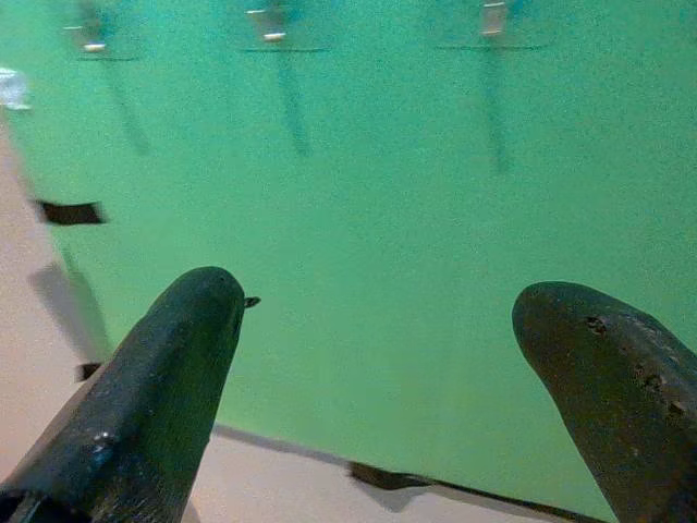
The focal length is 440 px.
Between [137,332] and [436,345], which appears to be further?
[436,345]

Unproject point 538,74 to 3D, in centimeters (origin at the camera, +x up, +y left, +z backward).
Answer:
(7.6, -7.9, -18.4)

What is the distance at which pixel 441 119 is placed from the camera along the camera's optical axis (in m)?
0.205

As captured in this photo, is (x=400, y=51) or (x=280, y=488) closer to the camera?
(x=400, y=51)

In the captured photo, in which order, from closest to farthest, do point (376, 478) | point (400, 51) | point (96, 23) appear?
point (400, 51) → point (96, 23) → point (376, 478)

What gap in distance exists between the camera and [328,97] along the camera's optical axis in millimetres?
216

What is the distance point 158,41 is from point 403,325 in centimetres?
20.6

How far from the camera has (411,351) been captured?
0.275 meters

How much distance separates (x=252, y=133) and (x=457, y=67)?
111 millimetres

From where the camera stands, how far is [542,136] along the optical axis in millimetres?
195

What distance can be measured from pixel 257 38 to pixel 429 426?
0.853ft

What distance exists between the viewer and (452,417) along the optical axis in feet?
0.956

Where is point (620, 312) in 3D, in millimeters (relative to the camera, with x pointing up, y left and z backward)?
(-10, -46, -75)

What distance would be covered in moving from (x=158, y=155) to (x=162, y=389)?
9.20 inches

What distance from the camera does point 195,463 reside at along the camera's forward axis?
0.242 feet

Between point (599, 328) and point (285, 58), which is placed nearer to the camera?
point (599, 328)

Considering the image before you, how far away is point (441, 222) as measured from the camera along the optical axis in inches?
8.99

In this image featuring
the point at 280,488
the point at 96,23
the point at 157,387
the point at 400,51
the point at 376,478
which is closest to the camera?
the point at 157,387

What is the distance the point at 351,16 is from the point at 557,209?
0.129m

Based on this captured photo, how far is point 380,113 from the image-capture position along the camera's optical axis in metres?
0.212

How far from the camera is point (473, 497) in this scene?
1.086 ft

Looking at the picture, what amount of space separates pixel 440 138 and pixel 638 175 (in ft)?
0.285

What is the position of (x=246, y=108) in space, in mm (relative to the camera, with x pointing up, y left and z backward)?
(77, 54, -232)
